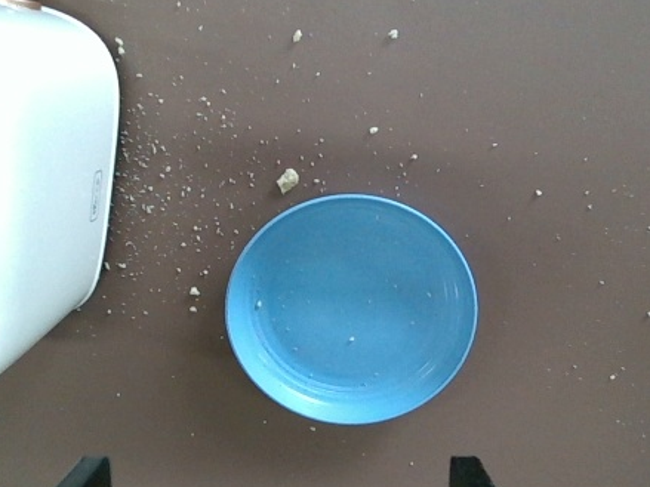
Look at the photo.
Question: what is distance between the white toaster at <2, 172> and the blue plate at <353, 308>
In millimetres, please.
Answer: 274

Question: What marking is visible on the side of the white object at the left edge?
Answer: A small rounded rectangular outline

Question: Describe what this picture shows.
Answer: A blue plate sits on a crumb-strewn brown surface, with part of a white rounded appliance at the left and two dark gripper tips at the bottom edge.

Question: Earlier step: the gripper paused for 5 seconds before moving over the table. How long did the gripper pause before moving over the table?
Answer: The gripper paused for 5 seconds.

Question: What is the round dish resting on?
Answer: The round dish is resting on a flat brown surface.

